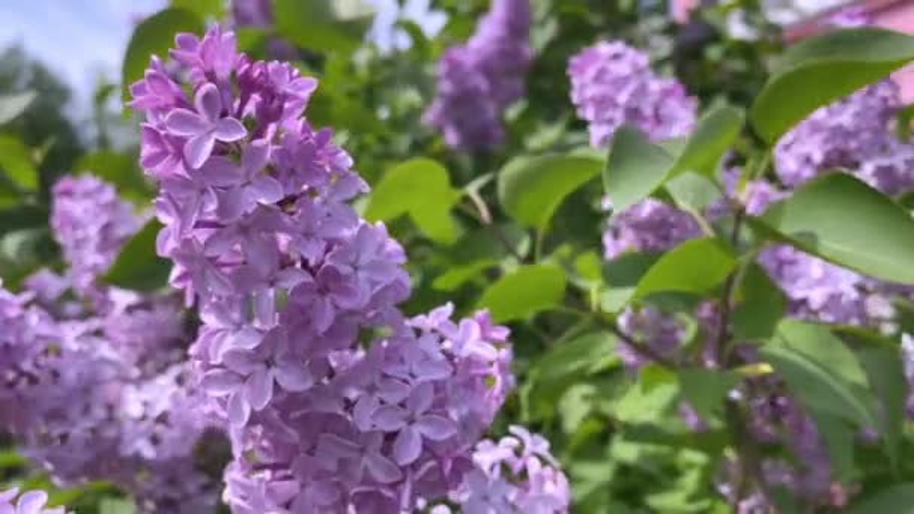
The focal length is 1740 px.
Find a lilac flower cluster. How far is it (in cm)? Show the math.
Position in the image: (627, 95)
Opposite edges: (568, 68), (693, 125)
Span in pixels = √((693 - 568)² + (125 - 68)²) = 137 px
Physical span ≈ 6.5 cm
Distance from the camera = focal length × physical span / span in pixels = 1740 × 6.5 / 137 = 82.6 cm
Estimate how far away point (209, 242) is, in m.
0.537
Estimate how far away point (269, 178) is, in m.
0.537
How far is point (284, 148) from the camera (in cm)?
54.3
